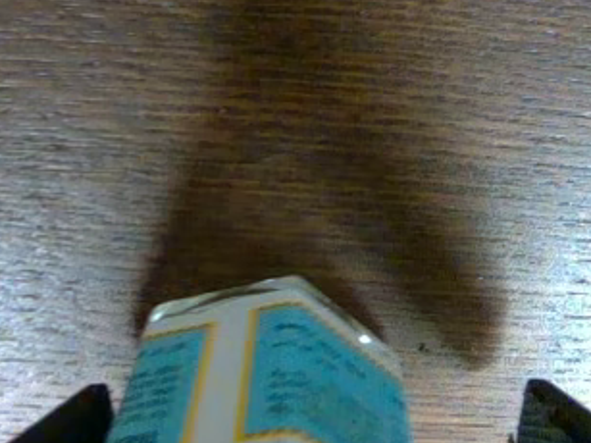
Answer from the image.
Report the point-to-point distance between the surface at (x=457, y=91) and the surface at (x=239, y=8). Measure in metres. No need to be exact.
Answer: About 0.03m.
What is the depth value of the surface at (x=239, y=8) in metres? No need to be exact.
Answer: About 0.08m.
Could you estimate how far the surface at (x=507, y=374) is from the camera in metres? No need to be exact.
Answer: About 0.11m.
